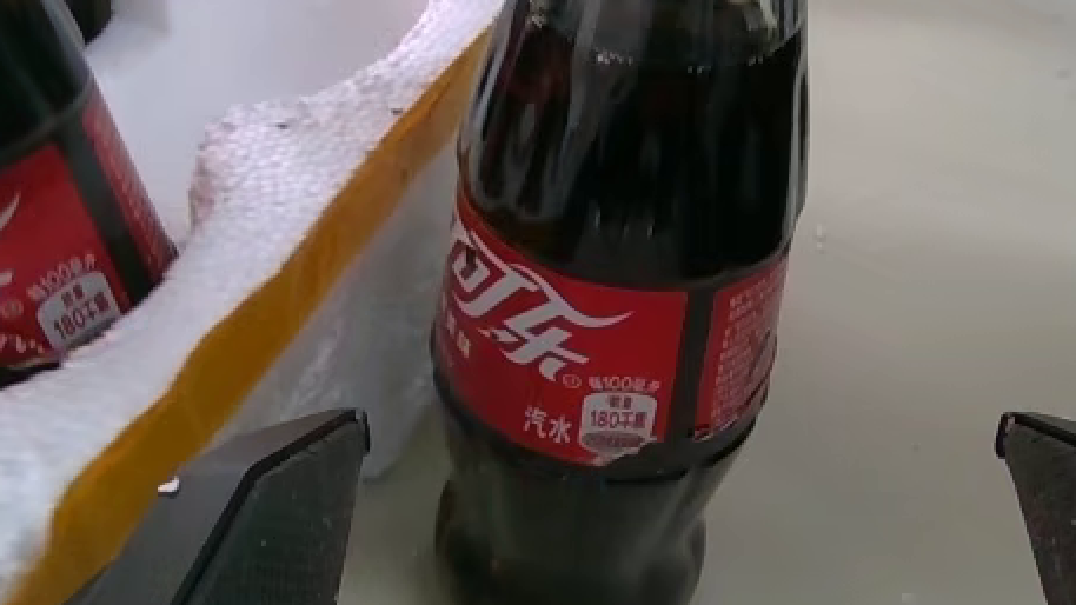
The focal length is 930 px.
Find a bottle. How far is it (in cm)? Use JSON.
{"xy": [634, 125], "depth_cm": 11.3}
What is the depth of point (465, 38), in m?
0.172
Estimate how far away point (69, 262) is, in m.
0.121
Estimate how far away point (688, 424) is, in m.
0.139
